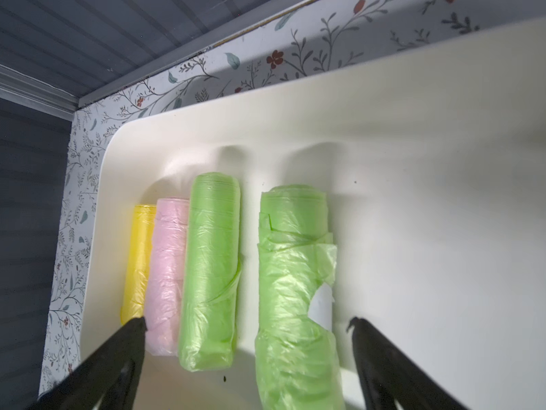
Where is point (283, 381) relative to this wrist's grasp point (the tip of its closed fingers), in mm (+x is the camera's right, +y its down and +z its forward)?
(15, 53, 51)

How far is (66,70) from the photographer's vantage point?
386 mm

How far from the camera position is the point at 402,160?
172 mm

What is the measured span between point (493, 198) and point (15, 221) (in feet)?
2.372

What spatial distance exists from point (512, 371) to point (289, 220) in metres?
0.142

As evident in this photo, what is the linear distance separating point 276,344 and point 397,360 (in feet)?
0.307

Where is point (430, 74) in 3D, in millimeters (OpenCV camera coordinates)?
(71, -55, 112)

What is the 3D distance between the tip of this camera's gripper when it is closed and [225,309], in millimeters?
109

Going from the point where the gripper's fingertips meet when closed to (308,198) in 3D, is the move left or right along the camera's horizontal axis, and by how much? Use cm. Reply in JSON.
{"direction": "right", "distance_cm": 3.2}

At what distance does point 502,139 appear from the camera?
0.150 m

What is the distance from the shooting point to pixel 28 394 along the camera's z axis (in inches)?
18.17

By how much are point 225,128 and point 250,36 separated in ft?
0.422

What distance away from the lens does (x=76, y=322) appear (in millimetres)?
374

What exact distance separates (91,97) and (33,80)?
10.8cm

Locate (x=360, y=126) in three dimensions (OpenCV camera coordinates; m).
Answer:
(0.063, -0.054, 0.175)

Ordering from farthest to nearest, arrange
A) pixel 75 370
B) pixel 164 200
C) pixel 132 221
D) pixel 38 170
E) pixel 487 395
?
pixel 38 170, pixel 132 221, pixel 164 200, pixel 487 395, pixel 75 370

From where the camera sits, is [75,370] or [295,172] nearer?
[75,370]

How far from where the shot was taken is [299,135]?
7.43 inches

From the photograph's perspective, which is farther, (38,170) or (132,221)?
(38,170)

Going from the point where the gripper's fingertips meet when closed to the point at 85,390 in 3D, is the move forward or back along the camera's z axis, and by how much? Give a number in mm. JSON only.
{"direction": "back", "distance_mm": 37}

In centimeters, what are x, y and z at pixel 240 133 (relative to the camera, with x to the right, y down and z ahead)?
(-2.9, -5.8, 19.8)

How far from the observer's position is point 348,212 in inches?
7.25

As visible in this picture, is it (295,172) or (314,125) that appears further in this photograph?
(295,172)

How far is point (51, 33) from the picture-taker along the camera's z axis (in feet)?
0.994

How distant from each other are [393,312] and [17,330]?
70.4 centimetres

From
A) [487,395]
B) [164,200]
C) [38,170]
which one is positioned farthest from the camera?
[38,170]

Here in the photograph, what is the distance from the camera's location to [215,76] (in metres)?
0.269
